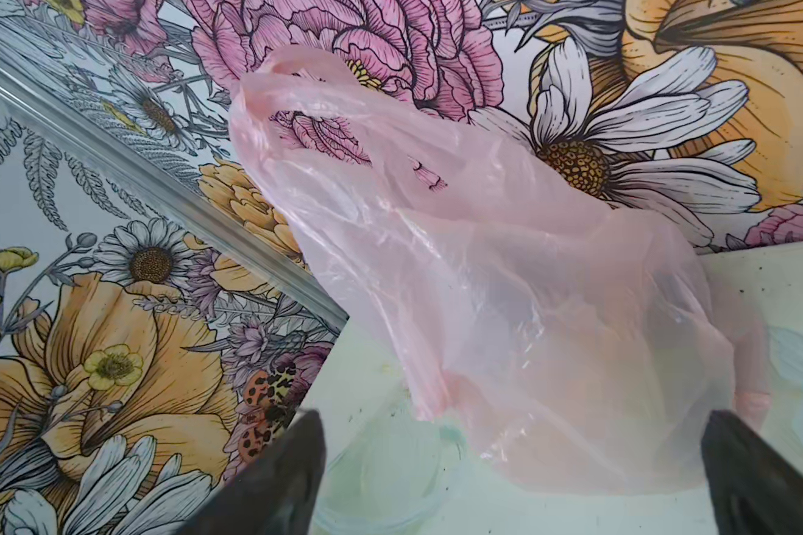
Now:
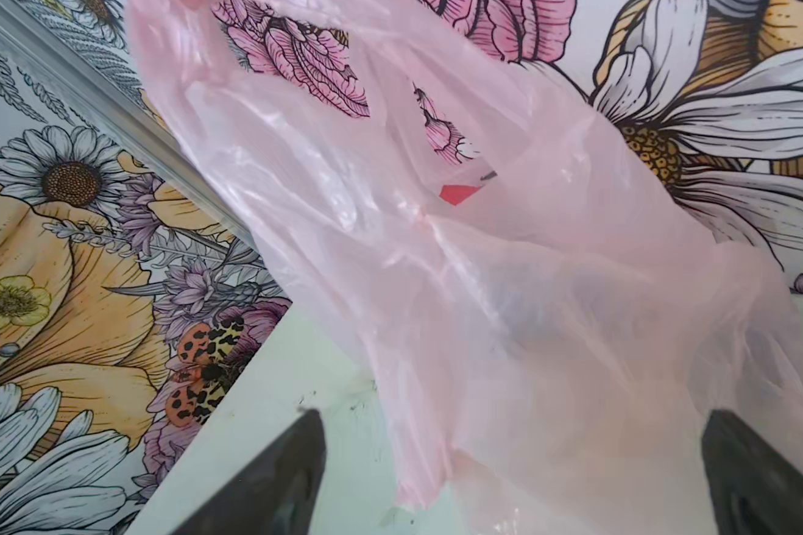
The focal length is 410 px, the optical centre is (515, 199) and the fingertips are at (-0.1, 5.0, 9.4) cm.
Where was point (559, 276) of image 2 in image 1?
[481, 233]
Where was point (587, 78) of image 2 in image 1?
[523, 112]
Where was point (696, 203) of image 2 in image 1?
[629, 191]
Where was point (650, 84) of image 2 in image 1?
[567, 109]
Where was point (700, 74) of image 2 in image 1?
[597, 96]
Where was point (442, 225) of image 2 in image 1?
[405, 213]
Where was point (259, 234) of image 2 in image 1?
[308, 235]
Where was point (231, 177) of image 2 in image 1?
[290, 203]
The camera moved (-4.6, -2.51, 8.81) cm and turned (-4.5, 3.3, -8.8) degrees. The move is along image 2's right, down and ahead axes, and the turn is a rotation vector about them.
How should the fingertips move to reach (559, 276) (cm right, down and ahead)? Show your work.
In image 1: (481, 233)
Lens distortion: small
Corrected for the turn = (481, 233) rotated by (4.5, -3.3, 8.8) degrees = (455, 194)
Disparity in x = 455 - 559 = -104 px
Pixels from centre = 455 - 515 = -60 px
Depth = (focal length × move right - pixels from centre × move ahead) / disparity = (410 × (-4.6) - (-60) × 8.81) / (-104) = (-1886 - (-528.6)) / (-104) = -1357.4 / (-104) = 13.1 cm
Right of the camera ≈ 1.4 cm
Down from the camera ≈ 2.3 cm
Offset = (right, down, depth) - fingertips = (1.4, 2.3, 13.1) - (-0.1, 5.0, 9.4) = (1.5, -2.7, 3.7) cm
Between the fingers? no
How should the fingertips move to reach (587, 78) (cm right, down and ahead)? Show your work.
In image 1: (523, 112)
Lens distortion: small
Corrected for the turn = (523, 112) rotated by (4.5, -3.3, 8.8) degrees = (515, 78)
Disparity in x = 515 - 587 = -72 px
Pixels from centre = 515 - 515 = 0 px
Depth = (focal length × move right - pixels from centre × move ahead) / disparity = (410 × (-4.6) - 0 × 8.81) / (-72) = (-1886 - 0) / (-72) = -1886 / (-72) = 26.2 cm
Right of the camera ≈ 4.6 cm
Down from the camera ≈ -7.2 cm
Offset = (right, down, depth) - fingertips = (4.6, -7.2, 26.2) - (-0.1, 5.0, 9.4) = (4.7, -12.2, 16.8) cm
Between the fingers? no
